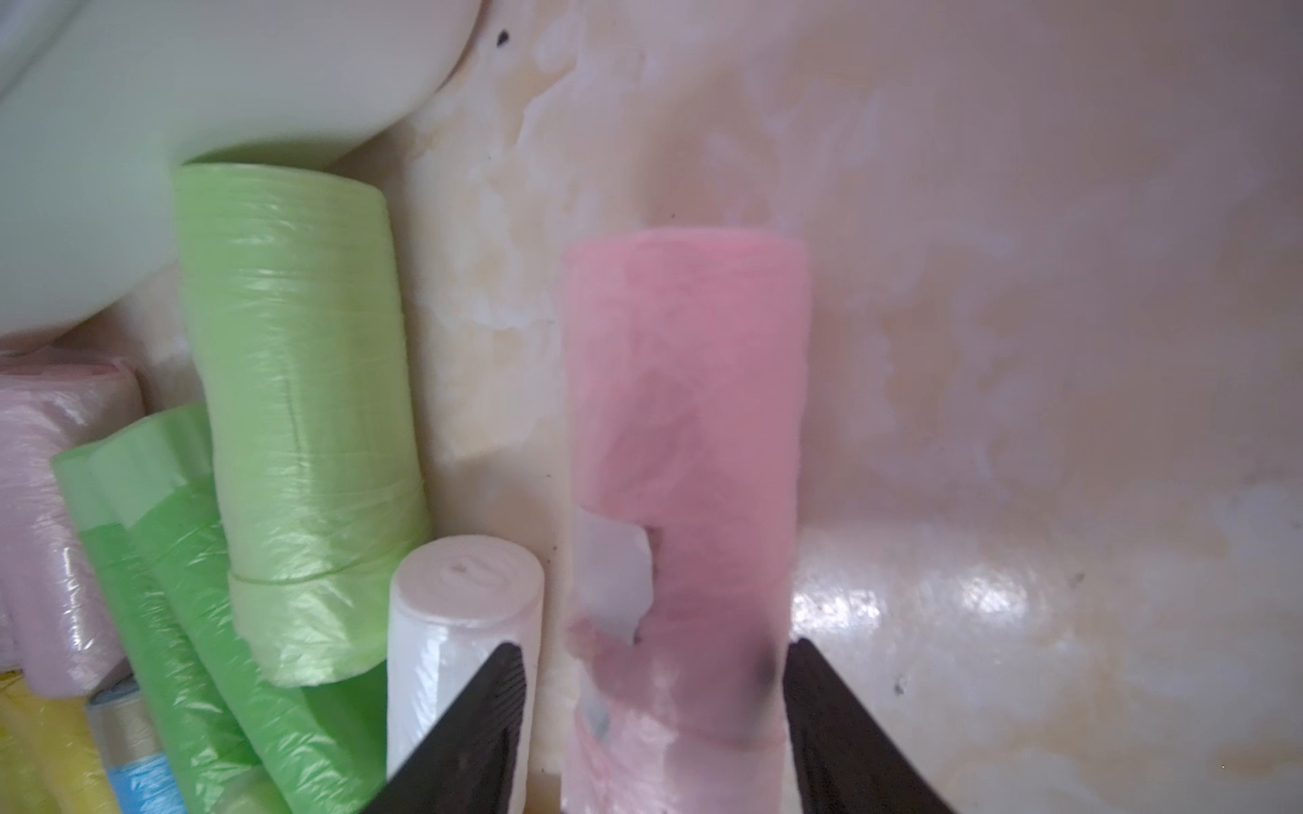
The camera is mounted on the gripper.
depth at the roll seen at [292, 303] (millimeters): 117
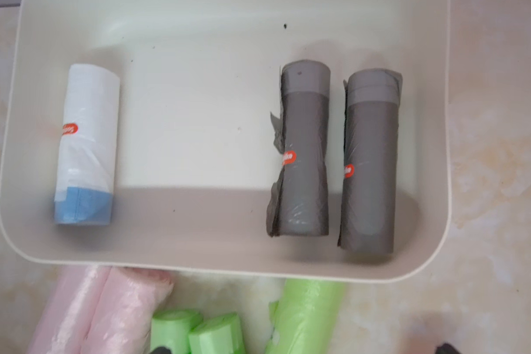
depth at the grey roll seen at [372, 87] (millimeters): 253
